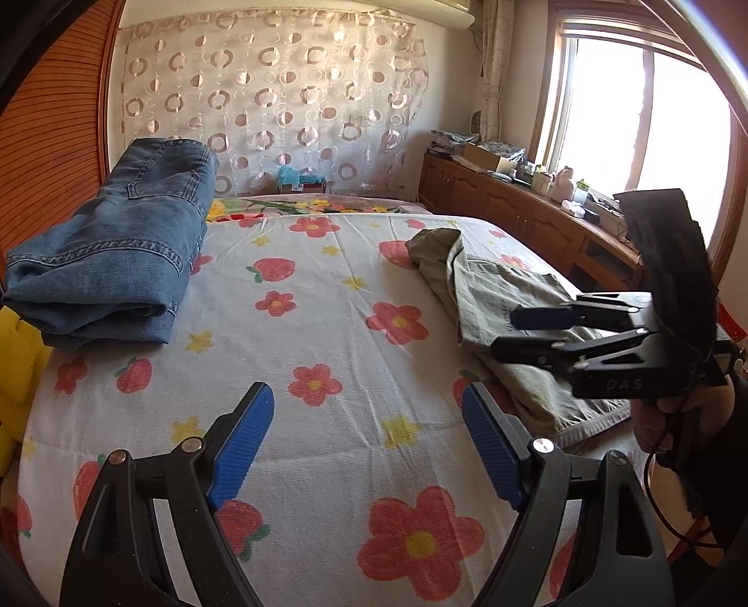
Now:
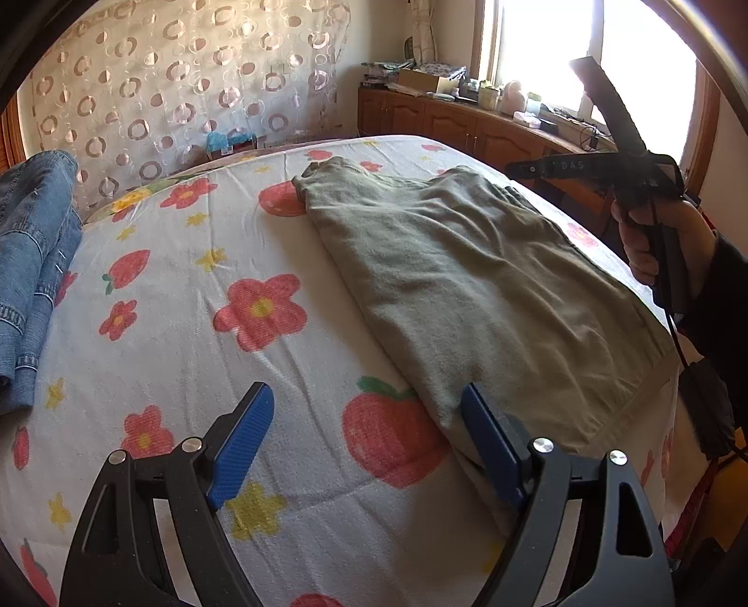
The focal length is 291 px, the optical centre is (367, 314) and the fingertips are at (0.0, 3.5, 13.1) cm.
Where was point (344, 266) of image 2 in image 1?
[450, 309]
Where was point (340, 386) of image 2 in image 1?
[449, 372]
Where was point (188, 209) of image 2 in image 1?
[319, 240]
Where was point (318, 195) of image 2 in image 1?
[429, 260]
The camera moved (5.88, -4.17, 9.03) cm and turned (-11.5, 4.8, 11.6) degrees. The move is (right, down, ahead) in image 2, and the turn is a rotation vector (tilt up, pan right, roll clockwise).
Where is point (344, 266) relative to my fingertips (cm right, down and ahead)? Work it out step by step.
In image 1: (450, 309)
Lens distortion: small
Without the rotation = (450, 309) rotated by (11.5, -4.8, -11.6) degrees = (418, 236)
Parallax in x = 418 − 344 = 74 px
Pixels from centre = 418 − 367 = 51 px
Depth = (focal length × move right − pixels from centre × move ahead) ÷ parallax = (291 × 5.88 − 51 × 9.03) ÷ 74 = (1711.08 − 460.53) ÷ 74 = 1250.55 ÷ 74 = 16.9 cm
Right of the camera = (x − centre x) × depth ÷ focal length = (344 − 367) × 16.9 ÷ 291 = -1.3 cm
Down from the camera = (y − centre y) × depth ÷ focal length = (266 − 314) × 16.9 ÷ 291 = -2.8 cm
From the fingertips = (right, down, depth) − fingertips = (-1.3, -2.8, 16.9) − (0.0, 3.5, 13.1) = (-1.3, -6.3, 3.8) cm
Between the fingers? no
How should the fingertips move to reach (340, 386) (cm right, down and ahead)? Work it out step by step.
In image 1: (449, 372)
Lens distortion: small
Without the rotation = (449, 372) rotated by (11.5, -4.8, -11.6) degrees = (426, 298)
Parallax in y = 298 − 386 = -88 px
Pixels from centre = 298 − 314 = -16 px
Depth = (focal length × move down − pixels from centre × move ahead) ÷ parallax = (291 × (-4.17) − (-16) × 9.03) ÷ (-88) = (-1213.47 − (-144.48)) ÷ (-88) = -1068.99 ÷ (-88) = 12.1 cm
Right of the camera = (x − centre x) × depth ÷ focal length = (340 − 367) × 12.1 ÷ 291 = -1.1 cm
Down from the camera = (y − centre y) × depth ÷ focal length = (386 − 314) × 12.1 ÷ 291 = 3.0 cm
From the fingertips = (right, down, depth) − fingertips = (-1.1, 3.0, 12.1) − (0.0, 3.5, 13.1) = (-1.1, -0.5, -1.0) cm
Between the fingers? yes
